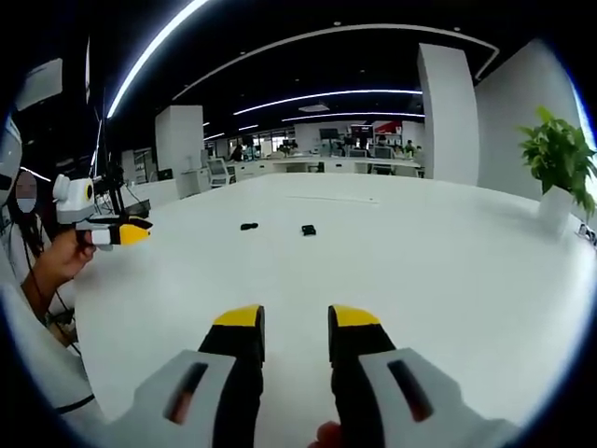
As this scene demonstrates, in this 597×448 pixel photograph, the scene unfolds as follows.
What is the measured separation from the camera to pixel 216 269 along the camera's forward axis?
230 millimetres

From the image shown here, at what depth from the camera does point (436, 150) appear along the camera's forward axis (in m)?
1.848

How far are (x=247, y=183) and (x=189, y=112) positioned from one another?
4.832 metres

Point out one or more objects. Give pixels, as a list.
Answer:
- potted plant (558, 158)

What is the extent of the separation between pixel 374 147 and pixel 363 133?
0.767 m

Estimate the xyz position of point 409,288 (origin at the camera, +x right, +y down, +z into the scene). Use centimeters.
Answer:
(11.4, 6.9, 17.0)

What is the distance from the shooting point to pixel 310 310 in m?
0.162

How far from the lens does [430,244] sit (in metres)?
0.247

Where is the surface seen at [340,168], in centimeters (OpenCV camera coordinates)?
(52.5, -66.0, 231.7)

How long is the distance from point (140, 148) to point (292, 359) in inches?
259.64

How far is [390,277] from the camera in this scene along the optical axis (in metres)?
0.192

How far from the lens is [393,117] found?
4572 mm

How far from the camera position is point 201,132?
4.360 metres

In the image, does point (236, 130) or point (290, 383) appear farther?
point (236, 130)

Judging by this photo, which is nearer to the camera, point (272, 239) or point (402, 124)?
point (272, 239)

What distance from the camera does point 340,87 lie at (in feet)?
12.033

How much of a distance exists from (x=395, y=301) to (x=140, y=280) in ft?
1.024
